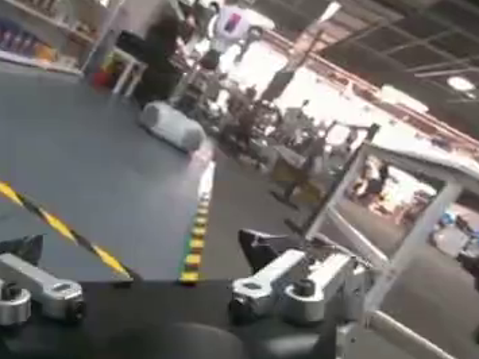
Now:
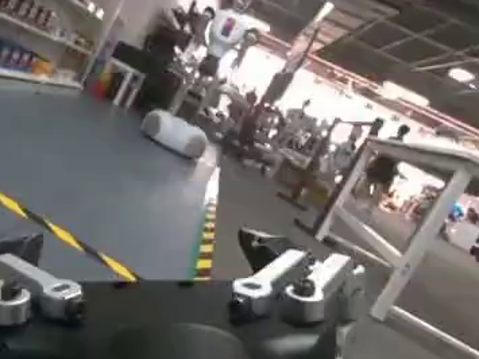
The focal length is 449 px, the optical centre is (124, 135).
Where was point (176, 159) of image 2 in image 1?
[172, 152]
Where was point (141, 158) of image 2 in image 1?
[137, 149]
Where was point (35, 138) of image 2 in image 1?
[33, 124]
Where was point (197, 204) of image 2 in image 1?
[190, 199]
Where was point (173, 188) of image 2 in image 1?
[167, 181]
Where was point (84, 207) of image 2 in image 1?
[78, 196]
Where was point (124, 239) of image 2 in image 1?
[116, 231]
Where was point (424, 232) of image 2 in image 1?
[413, 237]
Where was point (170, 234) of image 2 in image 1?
[162, 227]
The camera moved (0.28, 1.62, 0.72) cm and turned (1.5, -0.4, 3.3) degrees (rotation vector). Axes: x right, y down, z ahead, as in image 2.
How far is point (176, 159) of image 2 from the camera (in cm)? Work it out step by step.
Same point in image 1: (172, 152)
Lens distortion: small
Without the rotation = (172, 152) rotated by (-1.5, 0.4, -3.3) degrees = (176, 161)
Disparity in y = 161 - 159 = 2 px, too small to triangulate
Depth by eye ~ 395.6 cm
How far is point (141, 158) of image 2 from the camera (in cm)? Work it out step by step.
Same point in image 1: (137, 149)
Lens distortion: small
Without the rotation = (137, 149) rotated by (-1.5, 0.4, -3.3) degrees = (141, 160)
Disparity in y = 160 - 158 = 2 px, too small to triangulate
Depth by eye ~ 319.9 cm
